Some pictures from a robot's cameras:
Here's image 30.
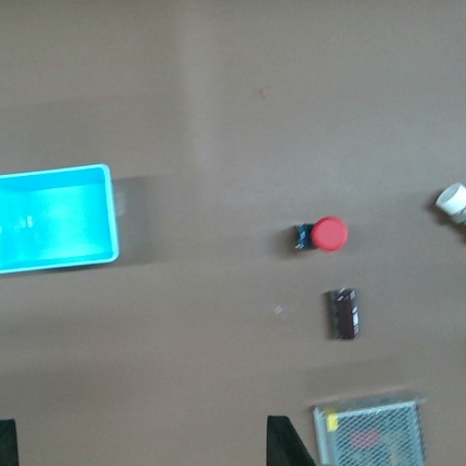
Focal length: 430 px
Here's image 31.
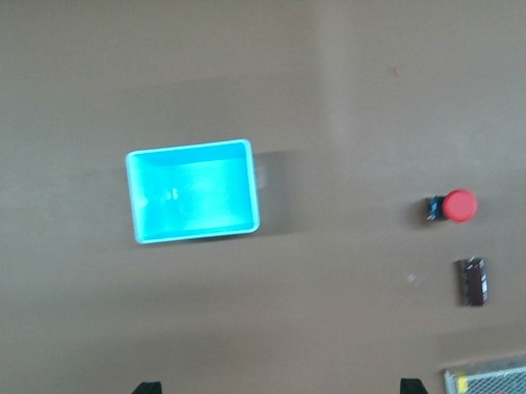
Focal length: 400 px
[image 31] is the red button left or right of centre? right
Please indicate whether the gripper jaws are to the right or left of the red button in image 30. left
